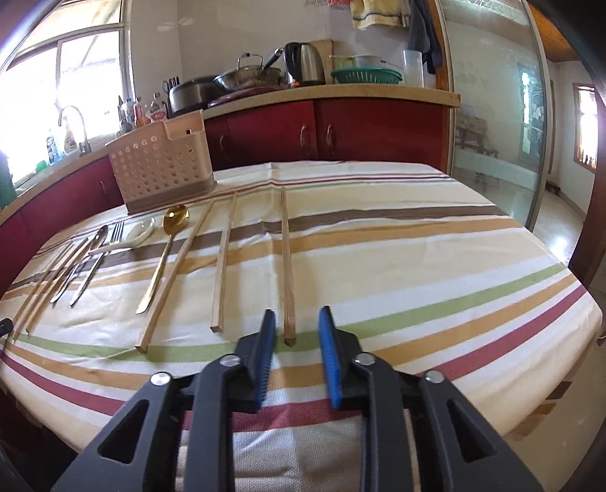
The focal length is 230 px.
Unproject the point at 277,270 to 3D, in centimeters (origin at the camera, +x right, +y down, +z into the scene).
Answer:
(-1.4, 0.8, 16.9)

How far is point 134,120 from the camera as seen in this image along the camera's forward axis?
0.94m

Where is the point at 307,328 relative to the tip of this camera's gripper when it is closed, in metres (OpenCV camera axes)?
(0.006, 0.002, -0.003)

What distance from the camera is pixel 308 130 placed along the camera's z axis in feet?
2.03

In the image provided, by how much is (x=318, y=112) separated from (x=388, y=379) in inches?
27.40

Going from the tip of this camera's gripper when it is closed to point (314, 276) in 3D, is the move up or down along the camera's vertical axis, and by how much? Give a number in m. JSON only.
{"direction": "up", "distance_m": 0.024}

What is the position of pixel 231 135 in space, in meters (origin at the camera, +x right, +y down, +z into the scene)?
(-0.237, -0.462, 0.752)

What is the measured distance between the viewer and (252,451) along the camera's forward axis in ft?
0.23

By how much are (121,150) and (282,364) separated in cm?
40.9

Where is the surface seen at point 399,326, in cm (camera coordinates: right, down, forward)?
(5.9, 3.8, 11.9)

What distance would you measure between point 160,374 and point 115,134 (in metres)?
1.56

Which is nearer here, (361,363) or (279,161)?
(361,363)

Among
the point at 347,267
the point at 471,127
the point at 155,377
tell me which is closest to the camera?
the point at 155,377

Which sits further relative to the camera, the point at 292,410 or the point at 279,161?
the point at 279,161

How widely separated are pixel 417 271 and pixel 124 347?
215 mm

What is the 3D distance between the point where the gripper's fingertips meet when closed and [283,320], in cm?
0.9

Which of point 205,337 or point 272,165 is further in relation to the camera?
point 272,165

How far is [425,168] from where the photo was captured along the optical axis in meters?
0.38

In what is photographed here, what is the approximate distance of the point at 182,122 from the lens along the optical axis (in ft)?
1.05

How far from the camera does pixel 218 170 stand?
88.0cm

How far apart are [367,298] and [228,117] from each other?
2.762 ft

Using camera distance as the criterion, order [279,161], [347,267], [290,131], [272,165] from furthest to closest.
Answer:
[279,161] > [290,131] > [272,165] > [347,267]

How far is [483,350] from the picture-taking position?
9.2cm

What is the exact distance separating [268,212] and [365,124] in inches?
19.48

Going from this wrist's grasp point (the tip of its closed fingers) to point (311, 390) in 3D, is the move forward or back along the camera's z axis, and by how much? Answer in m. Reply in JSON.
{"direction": "back", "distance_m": 0.034}

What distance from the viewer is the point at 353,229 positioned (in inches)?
8.12

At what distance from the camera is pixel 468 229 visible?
19.3 centimetres
